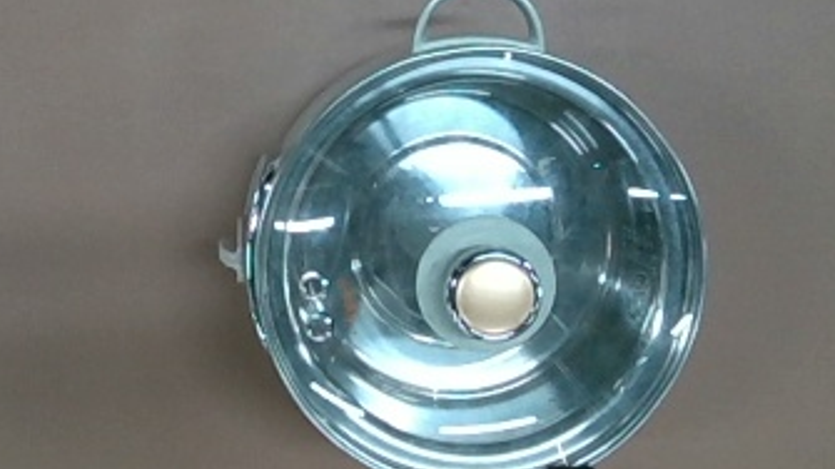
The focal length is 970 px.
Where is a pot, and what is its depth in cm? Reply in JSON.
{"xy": [464, 253], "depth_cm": 47.1}
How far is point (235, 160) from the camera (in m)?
0.646
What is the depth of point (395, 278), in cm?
59.8
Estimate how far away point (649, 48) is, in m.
0.641
